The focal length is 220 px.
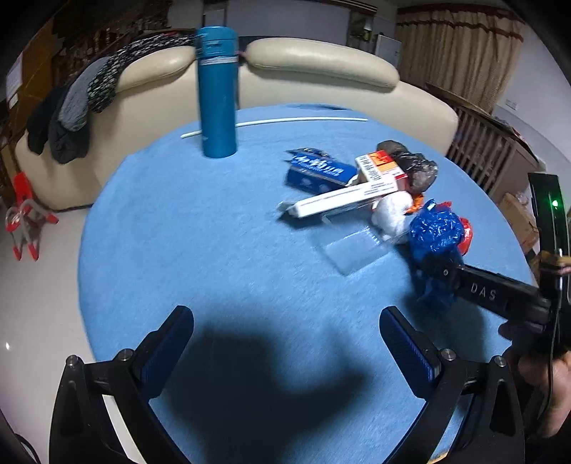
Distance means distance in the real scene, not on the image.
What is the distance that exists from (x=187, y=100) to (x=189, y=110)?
0.129 feet

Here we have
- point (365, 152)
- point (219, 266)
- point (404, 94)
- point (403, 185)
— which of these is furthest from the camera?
point (404, 94)

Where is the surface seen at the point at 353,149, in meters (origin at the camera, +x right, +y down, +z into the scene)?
(0.144, -0.200, 0.411)

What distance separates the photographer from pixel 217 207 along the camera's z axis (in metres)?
0.25

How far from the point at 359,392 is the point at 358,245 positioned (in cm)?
15.0

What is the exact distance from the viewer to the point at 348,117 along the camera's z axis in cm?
57.6

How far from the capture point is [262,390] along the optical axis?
0.427 ft

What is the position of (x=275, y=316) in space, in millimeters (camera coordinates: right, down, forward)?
(-7, 58, 171)

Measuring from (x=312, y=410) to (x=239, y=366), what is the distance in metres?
0.06

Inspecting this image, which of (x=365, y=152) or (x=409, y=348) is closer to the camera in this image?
(x=409, y=348)

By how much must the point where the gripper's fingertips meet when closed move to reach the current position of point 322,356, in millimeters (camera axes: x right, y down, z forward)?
(29, 50, 21)

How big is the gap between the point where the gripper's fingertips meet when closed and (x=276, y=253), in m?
0.09

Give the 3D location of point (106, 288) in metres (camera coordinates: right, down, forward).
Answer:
(-0.177, 0.043, 0.162)

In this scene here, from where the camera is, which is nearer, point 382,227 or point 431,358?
point 431,358

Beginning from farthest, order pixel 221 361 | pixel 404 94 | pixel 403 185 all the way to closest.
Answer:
pixel 404 94 > pixel 403 185 > pixel 221 361

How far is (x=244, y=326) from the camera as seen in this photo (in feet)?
0.53

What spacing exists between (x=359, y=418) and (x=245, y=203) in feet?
0.82

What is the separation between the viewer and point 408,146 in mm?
494

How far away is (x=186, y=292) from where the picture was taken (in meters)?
0.18

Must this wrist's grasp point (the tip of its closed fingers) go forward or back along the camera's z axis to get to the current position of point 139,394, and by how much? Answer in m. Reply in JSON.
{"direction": "back", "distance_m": 0.087}

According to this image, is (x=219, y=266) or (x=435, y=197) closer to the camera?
(x=219, y=266)

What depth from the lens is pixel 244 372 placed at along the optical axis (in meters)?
0.14

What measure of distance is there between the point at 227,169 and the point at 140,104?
634 millimetres

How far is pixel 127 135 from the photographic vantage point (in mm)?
627

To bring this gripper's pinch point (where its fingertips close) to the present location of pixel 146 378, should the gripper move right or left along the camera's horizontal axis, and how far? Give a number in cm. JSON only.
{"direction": "left", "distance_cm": 4.9}

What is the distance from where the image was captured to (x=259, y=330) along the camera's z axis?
0.528 feet

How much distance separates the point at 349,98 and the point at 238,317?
0.75m
